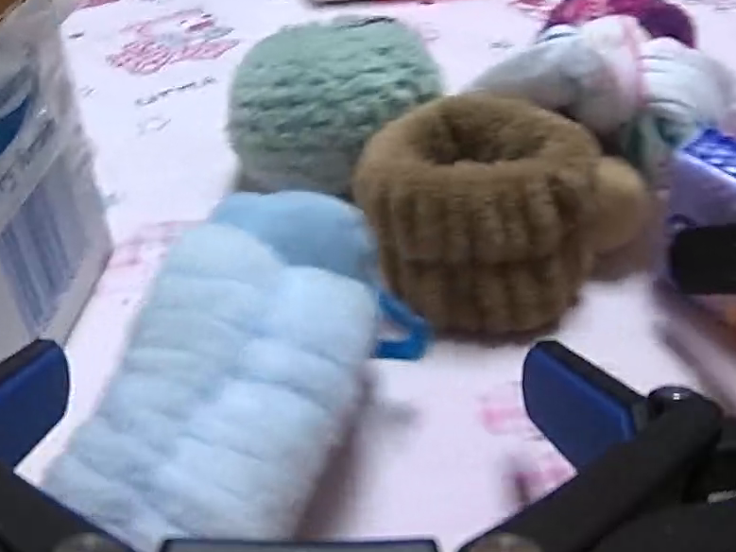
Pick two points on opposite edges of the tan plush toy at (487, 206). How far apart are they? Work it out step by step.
Real size ≈ 6.6 cm
Edges: (395, 121), (579, 291)
Apparent size = √((579 − 395)² + (291 − 121)²) = 251 px
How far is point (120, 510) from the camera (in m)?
0.102
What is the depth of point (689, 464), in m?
0.076
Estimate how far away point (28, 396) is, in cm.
11.1
